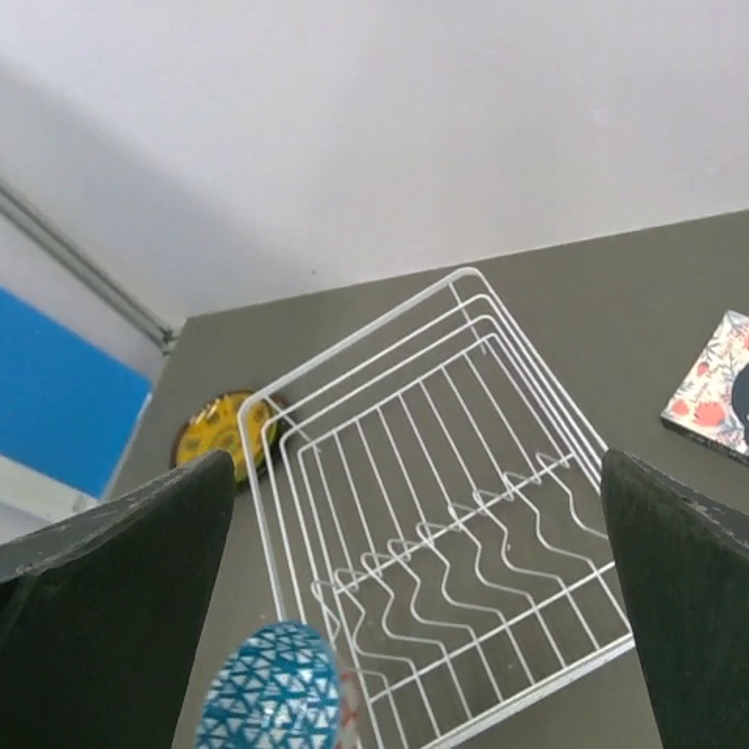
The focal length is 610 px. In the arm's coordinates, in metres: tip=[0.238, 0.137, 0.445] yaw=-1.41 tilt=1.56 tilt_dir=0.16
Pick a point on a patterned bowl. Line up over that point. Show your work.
Patterned bowl: pixel (281, 693)
Going straight down, the gripper lands at: (638, 742)
Gap right in the image ≈ -0.168 m
Gap up in the image ≈ 0.003 m
Image right, in the arm's axes = (cos(yaw), sin(yaw)) = (cos(-1.41), sin(-1.41)) = (0.160, -0.987)
Image up, in the arm's axes = (-sin(yaw), cos(yaw)) = (0.987, 0.160)
Move = gap right × image right + gap up × image up = -0.168 × (0.160, -0.987) + 0.003 × (0.987, 0.160) = (-0.024, 0.166) m
Goal = tip + move = (0.238, 0.137) + (-0.024, 0.166) = (0.214, 0.303) m
Distance to move = √((-0.024)² + 0.166²) = 0.168 m
Lined up before moving (within 0.02 m)? 0.168 ≥ 0.02, so no
